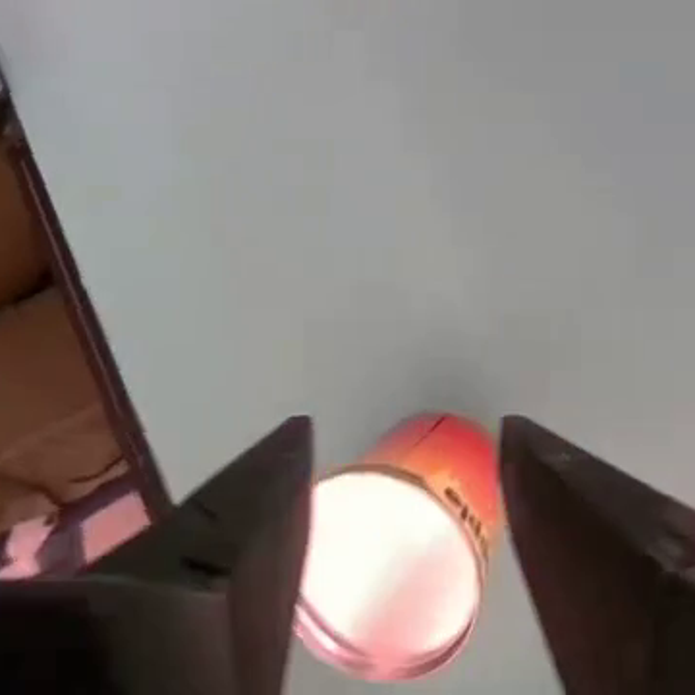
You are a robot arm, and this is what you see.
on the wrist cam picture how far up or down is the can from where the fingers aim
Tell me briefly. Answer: About 6.5 cm down.
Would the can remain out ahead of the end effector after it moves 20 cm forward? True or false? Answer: False
